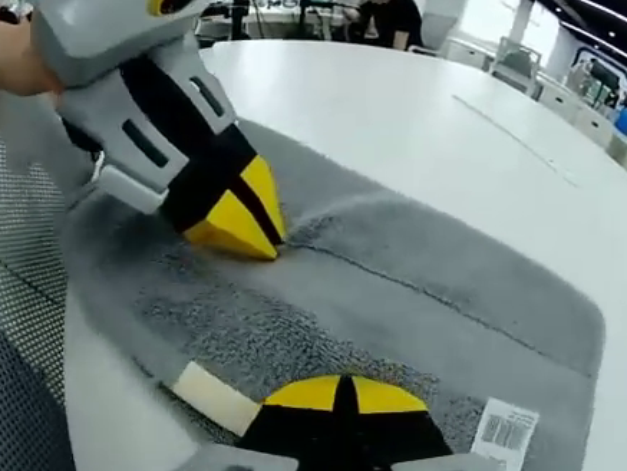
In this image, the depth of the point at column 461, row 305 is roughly 6 in.
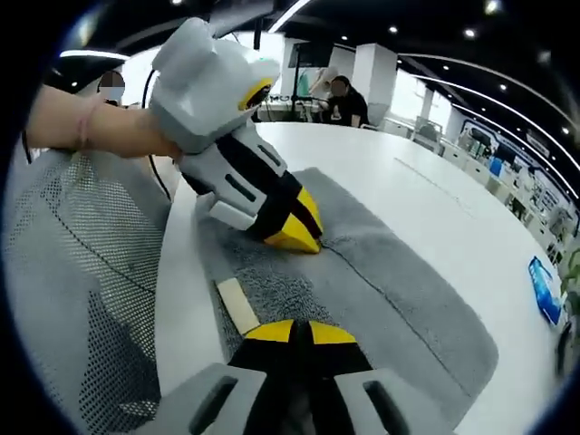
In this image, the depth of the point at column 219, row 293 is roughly 5 in.
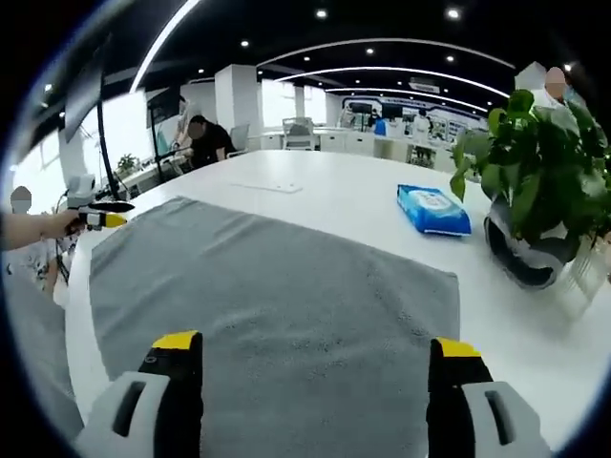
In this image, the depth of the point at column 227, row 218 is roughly 14 in.
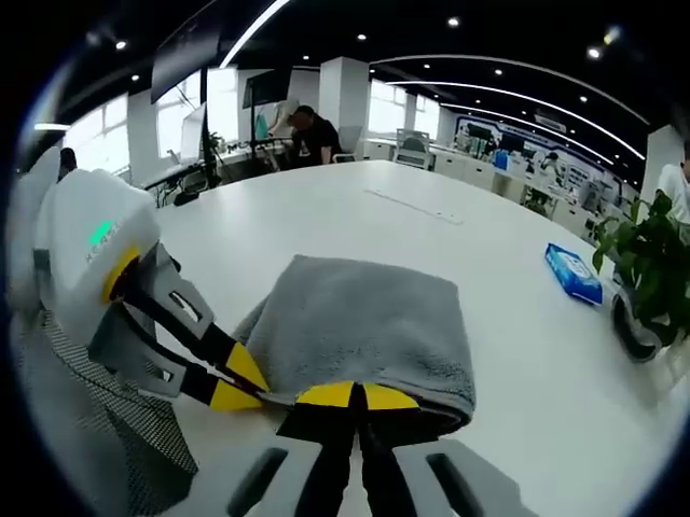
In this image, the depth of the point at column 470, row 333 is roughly 9 in.
